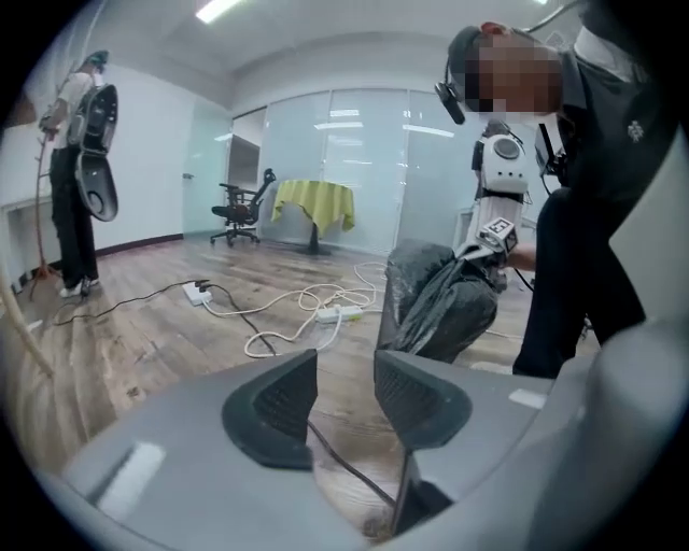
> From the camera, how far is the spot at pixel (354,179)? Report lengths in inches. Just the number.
79.9
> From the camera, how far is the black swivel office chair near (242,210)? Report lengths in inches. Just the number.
74.5
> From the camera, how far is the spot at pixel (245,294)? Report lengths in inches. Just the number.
28.8
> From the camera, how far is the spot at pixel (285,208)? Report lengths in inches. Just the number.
93.9
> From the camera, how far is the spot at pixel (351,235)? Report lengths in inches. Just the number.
88.6
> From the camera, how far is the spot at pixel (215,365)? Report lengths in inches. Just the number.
13.0
